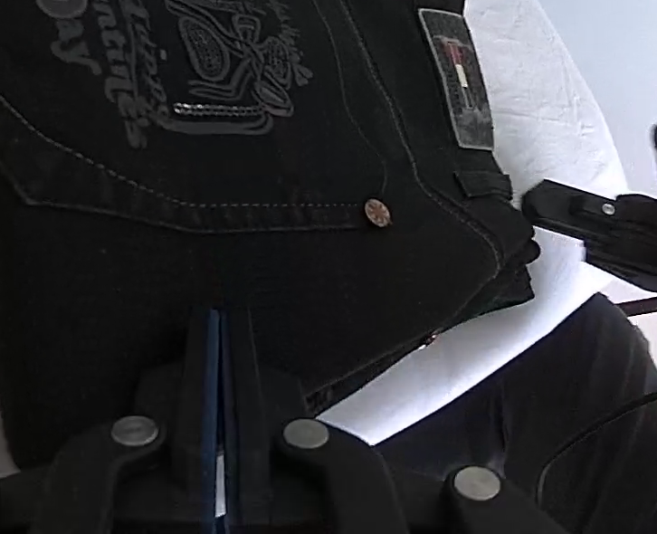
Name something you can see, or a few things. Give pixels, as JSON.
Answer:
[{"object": "black pants", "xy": [217, 113]}]

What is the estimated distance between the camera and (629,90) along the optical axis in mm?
1211

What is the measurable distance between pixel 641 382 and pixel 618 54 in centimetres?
115.2

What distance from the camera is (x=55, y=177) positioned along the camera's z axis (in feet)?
0.408

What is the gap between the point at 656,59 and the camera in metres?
1.145

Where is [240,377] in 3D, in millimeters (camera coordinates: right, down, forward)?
(-15, 20, 101)

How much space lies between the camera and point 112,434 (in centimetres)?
8.0

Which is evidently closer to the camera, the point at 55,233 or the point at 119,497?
the point at 119,497

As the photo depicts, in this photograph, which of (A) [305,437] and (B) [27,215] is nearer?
(A) [305,437]

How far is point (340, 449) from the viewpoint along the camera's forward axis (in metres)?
0.083

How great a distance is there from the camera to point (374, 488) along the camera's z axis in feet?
0.245

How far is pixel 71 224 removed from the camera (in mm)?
125

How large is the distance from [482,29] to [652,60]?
1.035 m

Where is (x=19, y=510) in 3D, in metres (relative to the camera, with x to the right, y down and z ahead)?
(-0.042, 0.037, 0.067)

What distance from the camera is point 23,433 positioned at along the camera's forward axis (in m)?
0.111

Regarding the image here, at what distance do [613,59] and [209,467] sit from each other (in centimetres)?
144.3

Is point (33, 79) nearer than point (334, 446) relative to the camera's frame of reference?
No

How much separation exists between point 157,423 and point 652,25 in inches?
57.08
